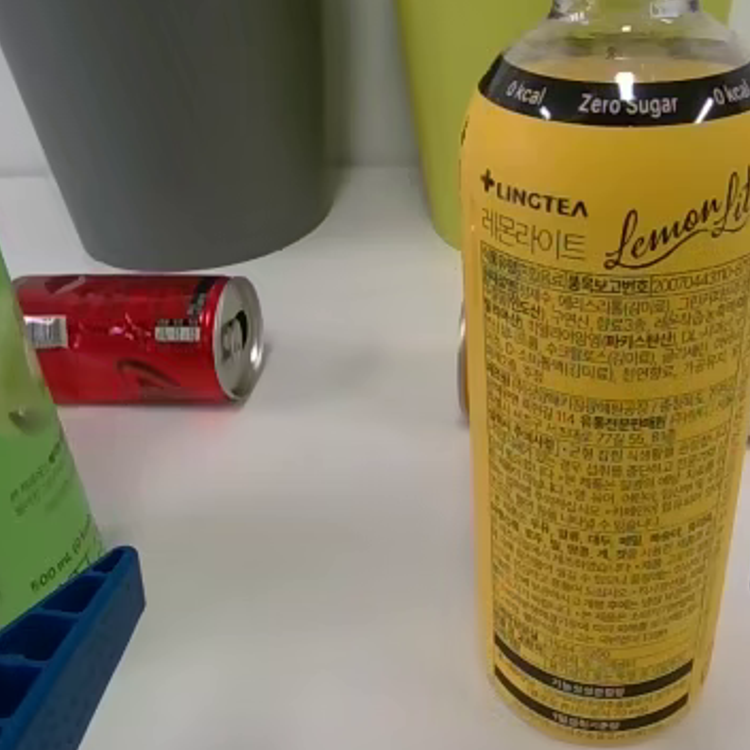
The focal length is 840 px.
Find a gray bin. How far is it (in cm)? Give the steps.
Position in the image: (166, 45)
Opposite edges: (0, 45), (321, 30)
Size in the image = sqrt((321 - 0)^2 + (45 - 30)^2) = 321 px
Real size ≈ 16.6 cm
Distance = focal length * real size / size in the image = 840 * 16.6 / 321 = 43.4 cm
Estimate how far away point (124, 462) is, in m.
0.331
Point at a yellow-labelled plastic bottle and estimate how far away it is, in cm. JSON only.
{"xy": [619, 341], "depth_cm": 14.9}
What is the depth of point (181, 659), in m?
0.249
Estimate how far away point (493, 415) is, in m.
0.176
